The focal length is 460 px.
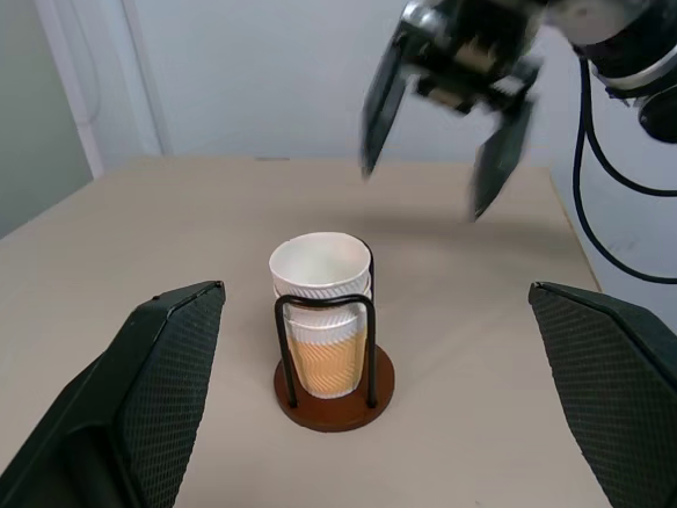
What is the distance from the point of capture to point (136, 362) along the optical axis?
6.4cm

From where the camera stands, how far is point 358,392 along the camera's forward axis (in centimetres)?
35.4

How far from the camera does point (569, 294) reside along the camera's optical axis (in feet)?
0.290

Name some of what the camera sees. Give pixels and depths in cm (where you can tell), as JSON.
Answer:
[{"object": "wire cup holder", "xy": [329, 365]}, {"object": "paper cups", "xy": [321, 318], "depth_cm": 30.0}]

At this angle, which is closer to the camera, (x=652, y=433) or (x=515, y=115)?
(x=652, y=433)

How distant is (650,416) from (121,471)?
0.243ft

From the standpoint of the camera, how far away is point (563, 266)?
0.492 metres

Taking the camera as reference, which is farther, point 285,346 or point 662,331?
point 285,346

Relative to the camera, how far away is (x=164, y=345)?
70 mm

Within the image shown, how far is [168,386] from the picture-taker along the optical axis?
71 mm

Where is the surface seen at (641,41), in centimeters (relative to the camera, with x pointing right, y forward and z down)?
(19.9, 30.4, -14.0)

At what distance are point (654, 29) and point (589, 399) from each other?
12.60 inches

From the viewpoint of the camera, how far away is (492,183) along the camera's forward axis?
25.0 cm

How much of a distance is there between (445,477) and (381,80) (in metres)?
0.259

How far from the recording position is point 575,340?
0.086 meters

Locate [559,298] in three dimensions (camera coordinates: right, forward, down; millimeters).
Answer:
(44, 92, 9)

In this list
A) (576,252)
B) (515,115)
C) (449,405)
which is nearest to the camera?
(515,115)

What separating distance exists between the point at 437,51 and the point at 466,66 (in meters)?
0.019
